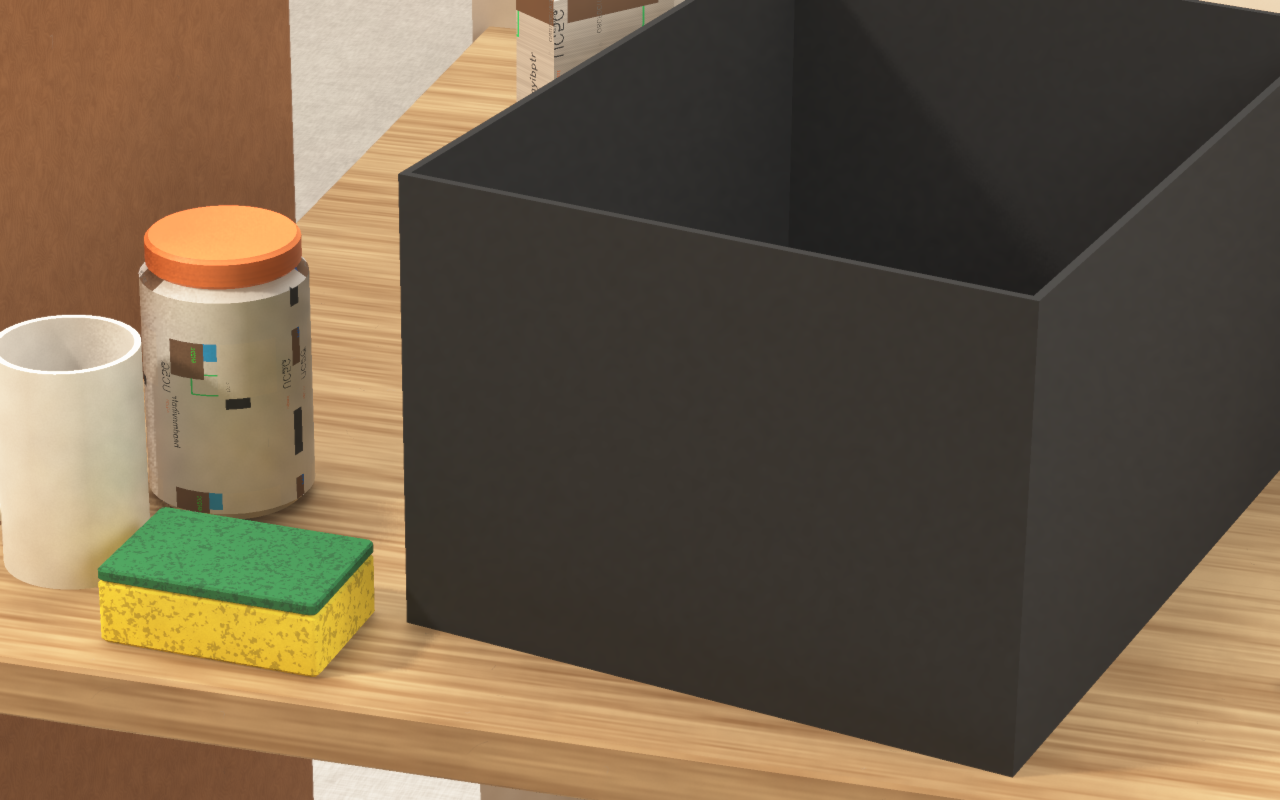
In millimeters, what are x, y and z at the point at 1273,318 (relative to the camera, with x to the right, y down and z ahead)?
(307, -39, 1831)

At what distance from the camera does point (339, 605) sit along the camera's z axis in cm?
169.9

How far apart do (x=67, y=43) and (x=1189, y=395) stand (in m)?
0.788

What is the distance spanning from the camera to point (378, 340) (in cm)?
203.6

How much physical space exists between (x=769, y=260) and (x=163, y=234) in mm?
365

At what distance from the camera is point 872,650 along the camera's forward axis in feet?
5.321

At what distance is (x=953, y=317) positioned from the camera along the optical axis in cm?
154.3

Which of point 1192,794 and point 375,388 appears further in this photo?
point 375,388

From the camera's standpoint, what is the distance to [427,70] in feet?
17.212

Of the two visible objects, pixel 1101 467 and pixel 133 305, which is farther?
pixel 133 305

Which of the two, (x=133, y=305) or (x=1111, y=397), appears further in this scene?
(x=133, y=305)

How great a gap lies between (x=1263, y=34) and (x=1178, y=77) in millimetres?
51

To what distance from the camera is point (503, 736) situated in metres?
1.648

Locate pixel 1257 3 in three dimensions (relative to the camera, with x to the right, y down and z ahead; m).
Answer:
(0.388, -0.249, 2.375)

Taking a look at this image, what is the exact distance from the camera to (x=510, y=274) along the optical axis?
1639mm

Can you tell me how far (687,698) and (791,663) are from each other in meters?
0.056

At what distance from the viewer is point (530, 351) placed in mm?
1649
